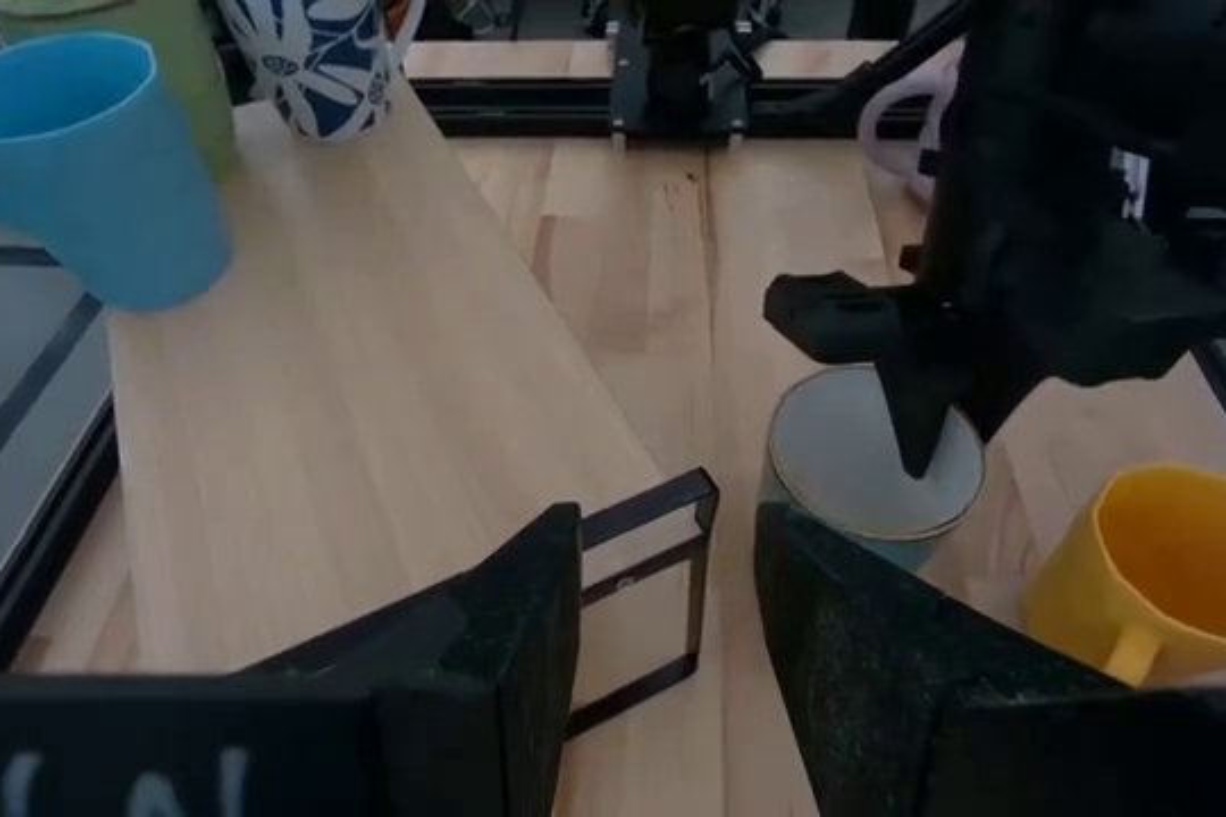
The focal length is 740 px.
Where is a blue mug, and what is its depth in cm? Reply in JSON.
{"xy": [71, 100], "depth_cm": 33.3}
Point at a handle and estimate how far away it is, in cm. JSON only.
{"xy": [1136, 650], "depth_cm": 30.1}
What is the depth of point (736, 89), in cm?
66.8
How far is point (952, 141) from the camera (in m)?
0.283
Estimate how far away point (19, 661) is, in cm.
39.0
